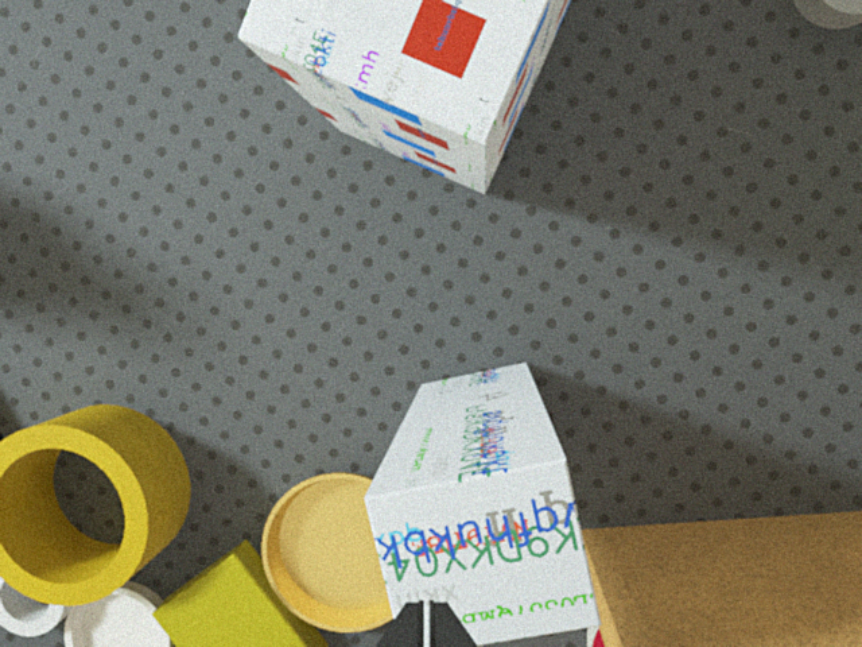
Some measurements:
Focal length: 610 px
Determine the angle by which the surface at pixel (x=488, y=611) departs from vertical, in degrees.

90°.

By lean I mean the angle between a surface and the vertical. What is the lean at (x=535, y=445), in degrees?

0°.

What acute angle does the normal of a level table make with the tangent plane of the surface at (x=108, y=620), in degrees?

90°.

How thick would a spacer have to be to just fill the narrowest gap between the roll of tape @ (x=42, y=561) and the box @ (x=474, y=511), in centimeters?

15 cm.

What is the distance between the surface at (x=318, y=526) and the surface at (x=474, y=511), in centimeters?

21 cm.

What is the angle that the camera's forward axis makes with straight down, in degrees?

8°.

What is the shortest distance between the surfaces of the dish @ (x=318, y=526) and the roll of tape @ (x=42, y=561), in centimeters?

5 cm.

